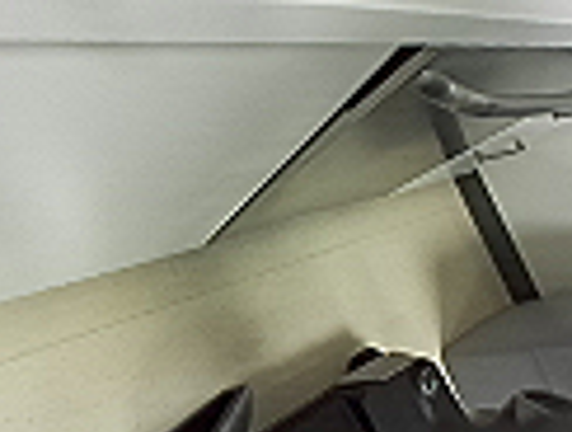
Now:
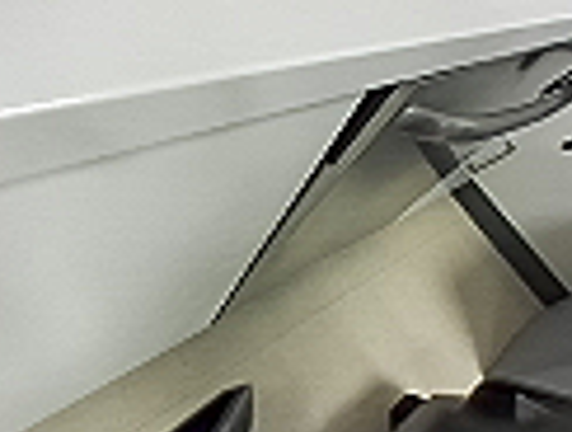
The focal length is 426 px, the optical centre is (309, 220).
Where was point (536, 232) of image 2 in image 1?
[524, 234]
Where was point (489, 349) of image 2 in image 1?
[453, 327]
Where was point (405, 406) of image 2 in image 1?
[365, 356]
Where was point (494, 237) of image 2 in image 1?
[484, 230]
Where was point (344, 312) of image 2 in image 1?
[328, 264]
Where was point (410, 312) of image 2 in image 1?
[388, 279]
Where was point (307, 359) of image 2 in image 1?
[285, 297]
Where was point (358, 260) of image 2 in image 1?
[352, 221]
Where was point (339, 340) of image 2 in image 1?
[318, 288]
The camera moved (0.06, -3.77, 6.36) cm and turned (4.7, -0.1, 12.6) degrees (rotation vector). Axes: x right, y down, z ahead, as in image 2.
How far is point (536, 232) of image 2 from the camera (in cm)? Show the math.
Same point in image 1: (524, 234)
Lens distortion: small
Corrected for the turn = (524, 234) rotated by (-4.7, 0.1, -12.6) degrees = (527, 221)
Shift in y = 221 - 232 = -11 px
Pixels from centre = 221 - 220 = 1 px
Depth = (focal length * move down - pixels from centre * move ahead) / shift = (426 * (-3.77) - 1 * 6.36) / (-11) = (-1606.02 - 6.36) / (-11) = -1612.38 / (-11) = 146.6 cm
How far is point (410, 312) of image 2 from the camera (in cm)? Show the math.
Same point in image 1: (388, 279)
Lens distortion: small
Corrected for the turn = (388, 279) rotated by (-4.7, 0.1, -12.6) degrees = (405, 296)
Shift in y = 296 - 312 = -16 px
Pixels from centre = 296 - 220 = 76 px
Depth = (focal length * move down - pixels from centre * move ahead) / shift = (426 * (-3.77) - 76 * 6.36) / (-16) = (-1606.02 - 483.36) / (-16) = -2089.38 / (-16) = 130.6 cm
